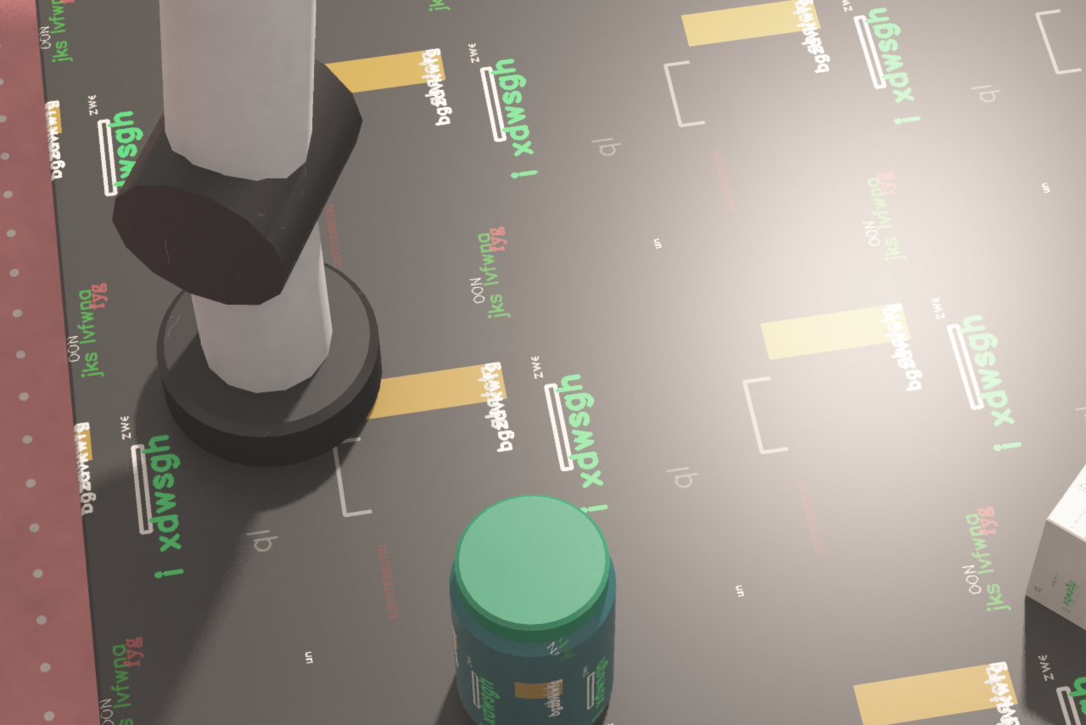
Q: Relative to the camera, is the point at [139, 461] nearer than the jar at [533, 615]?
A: No.
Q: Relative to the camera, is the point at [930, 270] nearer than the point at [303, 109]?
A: No.
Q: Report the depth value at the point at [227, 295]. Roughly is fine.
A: Its depth is about 1.2 m.
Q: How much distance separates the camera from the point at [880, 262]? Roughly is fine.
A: Maybe 1.4 m.
